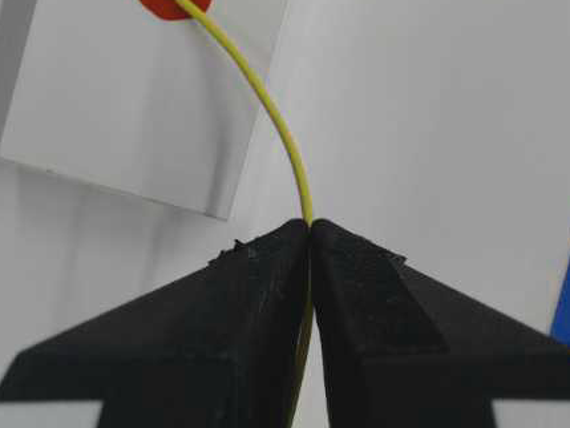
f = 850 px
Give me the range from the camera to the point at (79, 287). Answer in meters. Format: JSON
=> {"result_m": 0.212}
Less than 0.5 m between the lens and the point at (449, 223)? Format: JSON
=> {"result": true}
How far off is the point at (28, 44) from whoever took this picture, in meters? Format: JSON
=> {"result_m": 0.189}
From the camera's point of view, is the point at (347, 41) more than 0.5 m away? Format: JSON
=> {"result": false}
